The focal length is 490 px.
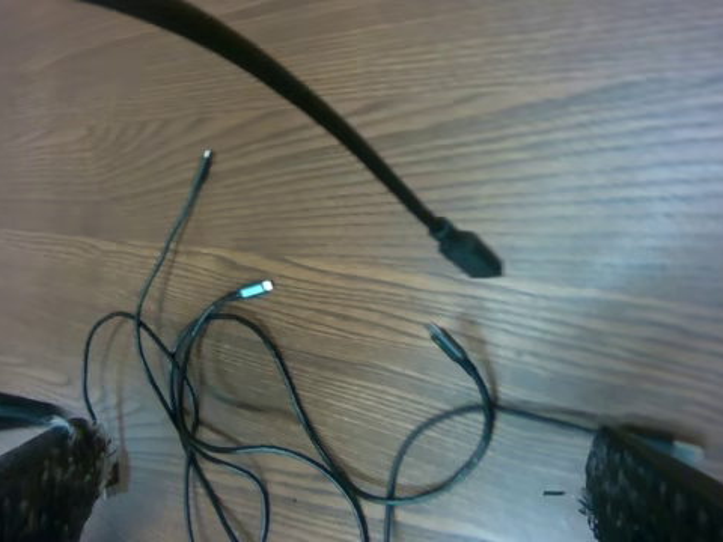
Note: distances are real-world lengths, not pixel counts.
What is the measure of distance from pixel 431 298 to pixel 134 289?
319mm

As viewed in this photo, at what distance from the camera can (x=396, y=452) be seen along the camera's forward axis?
34.8cm

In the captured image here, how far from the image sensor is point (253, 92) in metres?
0.413

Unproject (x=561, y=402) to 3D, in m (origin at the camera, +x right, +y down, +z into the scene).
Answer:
(0.120, 0.079, 0.295)

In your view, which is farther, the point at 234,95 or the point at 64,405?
the point at 64,405

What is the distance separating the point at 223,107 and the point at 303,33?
0.321ft

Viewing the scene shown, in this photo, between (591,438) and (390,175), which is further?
(390,175)

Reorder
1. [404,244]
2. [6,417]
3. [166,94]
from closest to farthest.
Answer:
[6,417] → [404,244] → [166,94]

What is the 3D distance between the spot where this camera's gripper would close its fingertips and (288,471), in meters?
0.332

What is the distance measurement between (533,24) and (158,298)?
39.3 cm

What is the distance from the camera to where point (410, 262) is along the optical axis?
1.122ft

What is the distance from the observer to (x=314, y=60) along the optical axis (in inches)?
15.06

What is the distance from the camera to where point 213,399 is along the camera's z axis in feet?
1.433

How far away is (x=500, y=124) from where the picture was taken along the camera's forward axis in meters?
0.311

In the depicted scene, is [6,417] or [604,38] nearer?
[6,417]

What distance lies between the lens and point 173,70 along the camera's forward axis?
46.2 centimetres

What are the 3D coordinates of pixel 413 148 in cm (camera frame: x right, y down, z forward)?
(3.6, -8.6, 34.1)

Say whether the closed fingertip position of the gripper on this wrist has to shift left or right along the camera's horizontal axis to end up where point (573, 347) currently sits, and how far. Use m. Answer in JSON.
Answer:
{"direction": "right", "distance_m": 0.127}

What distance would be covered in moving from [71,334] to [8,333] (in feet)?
0.481

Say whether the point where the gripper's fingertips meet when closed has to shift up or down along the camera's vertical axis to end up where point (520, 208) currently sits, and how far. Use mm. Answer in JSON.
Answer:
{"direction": "up", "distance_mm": 73}

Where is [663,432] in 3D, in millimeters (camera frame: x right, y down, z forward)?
(165, 89, 269)

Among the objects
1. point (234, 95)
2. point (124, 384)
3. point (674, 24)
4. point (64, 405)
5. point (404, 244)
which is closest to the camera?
point (674, 24)

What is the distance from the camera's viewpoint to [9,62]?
24.40 inches

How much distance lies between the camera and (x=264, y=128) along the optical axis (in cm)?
40.7

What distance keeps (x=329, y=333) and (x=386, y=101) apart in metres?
0.177

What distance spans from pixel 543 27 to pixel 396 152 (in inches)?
4.66

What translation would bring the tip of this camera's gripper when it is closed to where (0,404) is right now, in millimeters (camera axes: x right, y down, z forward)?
(-142, 19, 96)
